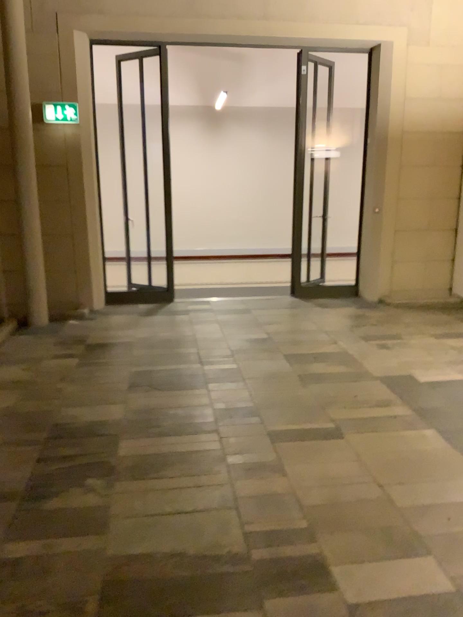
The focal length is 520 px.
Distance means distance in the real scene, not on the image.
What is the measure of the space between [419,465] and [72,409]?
222 cm

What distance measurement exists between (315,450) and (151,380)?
153cm

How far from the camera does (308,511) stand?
8.02 feet

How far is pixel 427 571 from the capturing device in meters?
2.08

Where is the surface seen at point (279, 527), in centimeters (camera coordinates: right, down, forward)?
(22, 102, 232)

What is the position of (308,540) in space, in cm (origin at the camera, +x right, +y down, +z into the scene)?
(34, 104, 225)

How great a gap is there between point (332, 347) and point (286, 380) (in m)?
1.01

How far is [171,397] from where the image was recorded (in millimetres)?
3715

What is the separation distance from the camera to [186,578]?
2025 millimetres

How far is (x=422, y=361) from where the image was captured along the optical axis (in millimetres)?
4492

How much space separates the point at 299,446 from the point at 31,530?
4.93 ft

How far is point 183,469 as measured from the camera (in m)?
2.79

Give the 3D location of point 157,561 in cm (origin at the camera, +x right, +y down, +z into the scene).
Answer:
(-30, 106, 212)

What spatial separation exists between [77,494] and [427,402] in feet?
8.00

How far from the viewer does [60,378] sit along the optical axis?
4043 millimetres

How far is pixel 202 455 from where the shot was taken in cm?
294

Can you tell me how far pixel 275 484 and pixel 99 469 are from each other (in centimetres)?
95

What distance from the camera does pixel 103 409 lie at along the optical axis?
11.5ft
